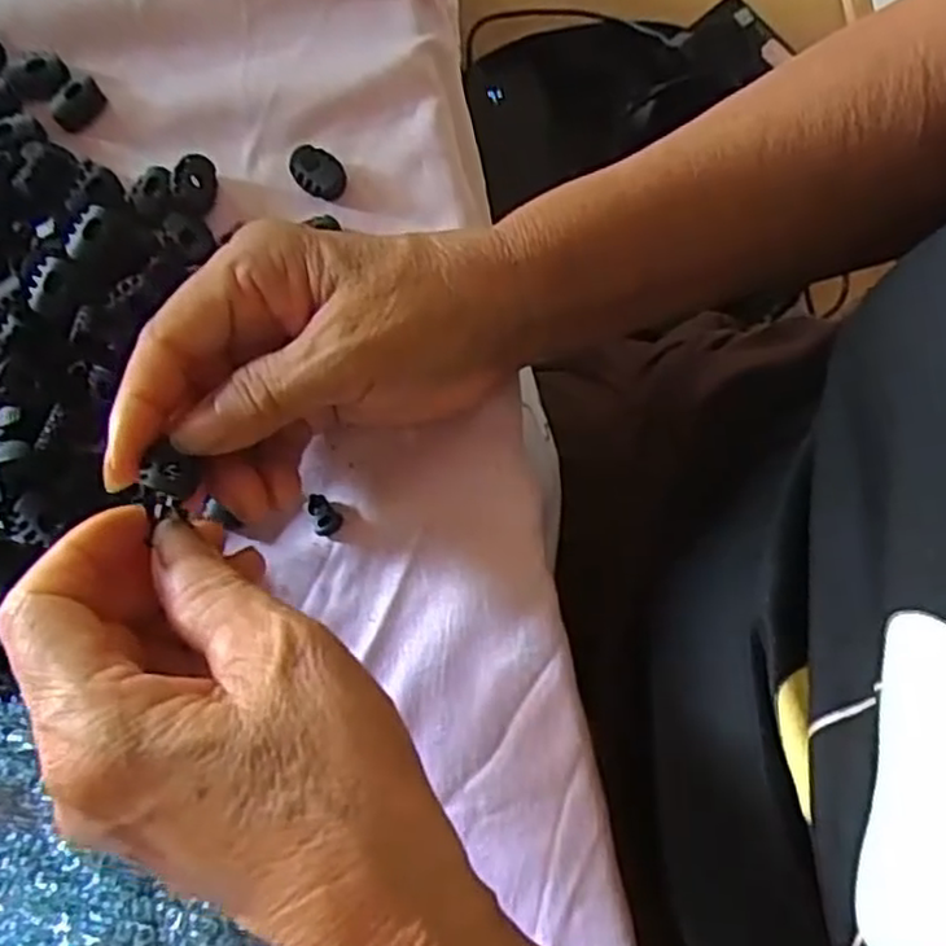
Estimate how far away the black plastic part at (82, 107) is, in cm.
34.6
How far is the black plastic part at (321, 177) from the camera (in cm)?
33.6
